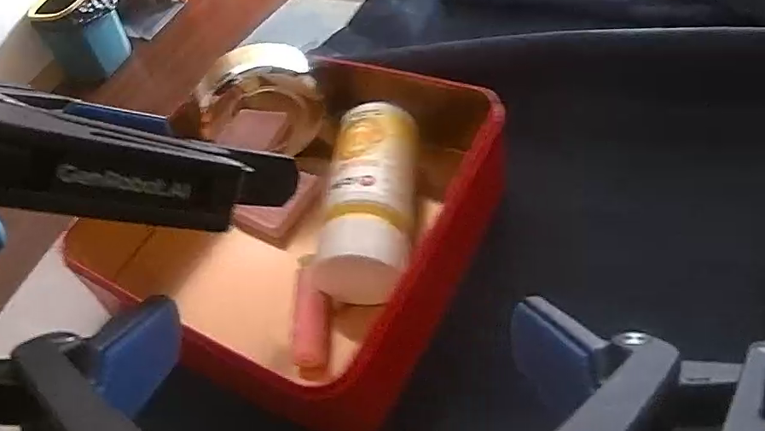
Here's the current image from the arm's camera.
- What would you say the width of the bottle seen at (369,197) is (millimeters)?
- 43 mm
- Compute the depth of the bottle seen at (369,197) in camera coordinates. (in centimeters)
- 30.1 cm
